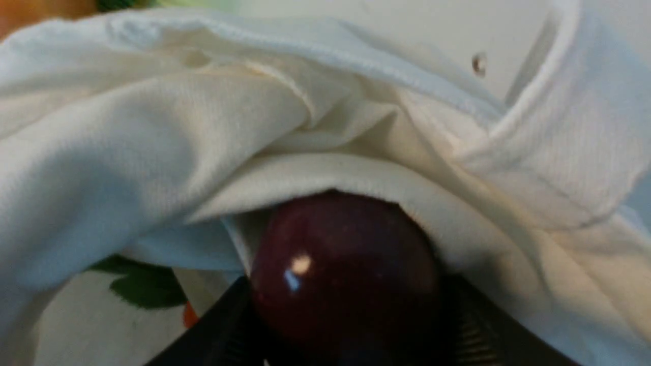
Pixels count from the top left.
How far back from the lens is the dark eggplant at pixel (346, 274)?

8.9cm

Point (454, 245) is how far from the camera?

10.5cm

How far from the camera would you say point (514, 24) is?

23.0cm

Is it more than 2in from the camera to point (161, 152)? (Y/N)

Y

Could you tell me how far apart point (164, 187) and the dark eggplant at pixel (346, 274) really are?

4.5cm

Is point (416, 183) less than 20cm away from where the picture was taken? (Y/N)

Y

